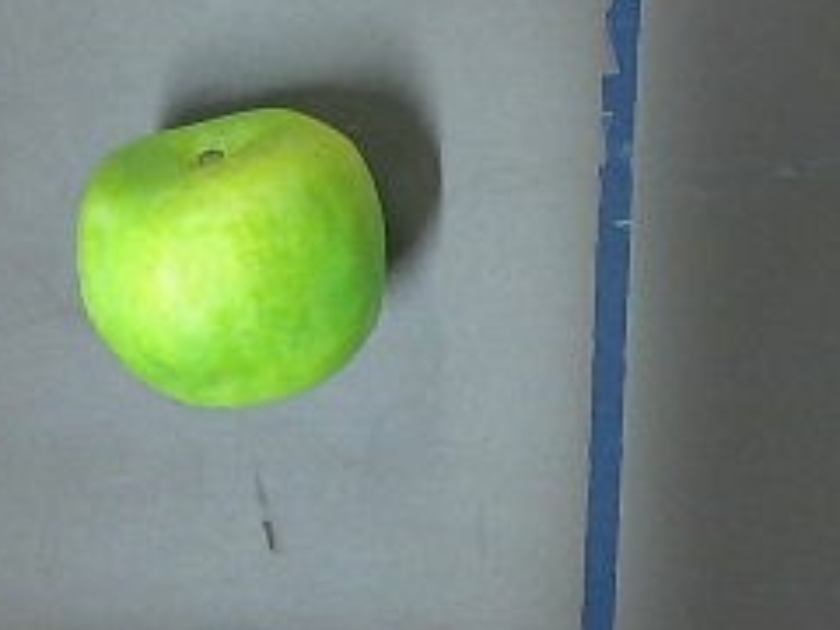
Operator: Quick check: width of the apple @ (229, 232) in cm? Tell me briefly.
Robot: I'd estimate 7.8 cm.
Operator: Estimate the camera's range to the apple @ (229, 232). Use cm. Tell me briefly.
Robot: Close to 41.1 cm.
